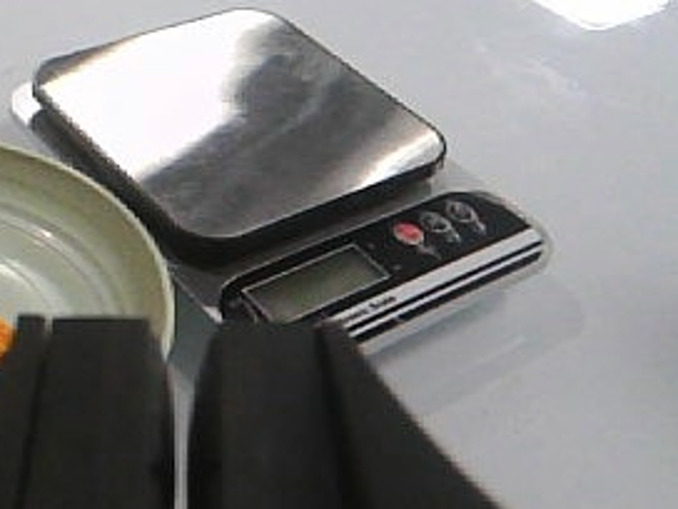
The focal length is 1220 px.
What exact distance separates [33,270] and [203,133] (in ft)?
0.29

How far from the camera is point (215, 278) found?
17.69 inches

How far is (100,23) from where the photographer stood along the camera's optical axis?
2.064 feet

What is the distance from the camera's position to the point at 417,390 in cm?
46.0

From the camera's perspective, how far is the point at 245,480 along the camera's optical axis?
92mm

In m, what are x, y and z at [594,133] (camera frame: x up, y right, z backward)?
(0.060, 0.124, -0.616)

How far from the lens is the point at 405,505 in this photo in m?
0.08

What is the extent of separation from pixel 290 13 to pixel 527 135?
15.1 cm

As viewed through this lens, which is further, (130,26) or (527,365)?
(130,26)

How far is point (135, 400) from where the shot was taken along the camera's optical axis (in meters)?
0.10

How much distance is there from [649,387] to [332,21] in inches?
11.03

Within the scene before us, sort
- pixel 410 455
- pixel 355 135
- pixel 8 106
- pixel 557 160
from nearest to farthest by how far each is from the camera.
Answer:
pixel 410 455
pixel 355 135
pixel 8 106
pixel 557 160

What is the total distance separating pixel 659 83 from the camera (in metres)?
0.67

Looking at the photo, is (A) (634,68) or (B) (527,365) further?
(A) (634,68)

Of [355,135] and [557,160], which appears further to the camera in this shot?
[557,160]

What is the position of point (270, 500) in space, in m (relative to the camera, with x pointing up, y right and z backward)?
(-0.018, -0.005, -0.091)

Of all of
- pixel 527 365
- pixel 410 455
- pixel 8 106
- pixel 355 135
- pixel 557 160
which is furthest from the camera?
pixel 557 160

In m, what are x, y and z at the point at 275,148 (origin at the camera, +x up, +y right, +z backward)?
(0.043, -0.025, -0.496)

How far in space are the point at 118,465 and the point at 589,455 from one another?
1.242 feet

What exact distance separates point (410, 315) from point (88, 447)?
1.200ft

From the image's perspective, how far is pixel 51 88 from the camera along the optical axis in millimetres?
503

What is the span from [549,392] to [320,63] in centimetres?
17.9

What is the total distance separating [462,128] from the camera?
23.70 inches
